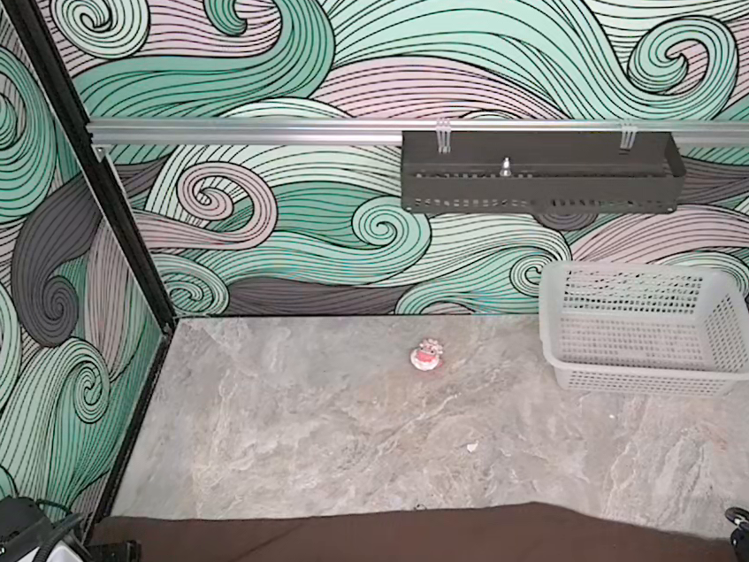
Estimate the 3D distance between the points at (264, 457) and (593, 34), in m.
0.801
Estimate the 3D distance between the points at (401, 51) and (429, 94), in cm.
7.3
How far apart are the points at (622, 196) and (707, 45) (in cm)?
23.2
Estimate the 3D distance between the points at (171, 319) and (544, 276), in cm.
72.5
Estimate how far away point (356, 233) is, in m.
1.154
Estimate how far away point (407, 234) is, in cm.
116.1
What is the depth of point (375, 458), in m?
1.041
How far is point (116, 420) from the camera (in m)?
1.105
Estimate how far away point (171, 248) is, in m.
1.173
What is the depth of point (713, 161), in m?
1.046
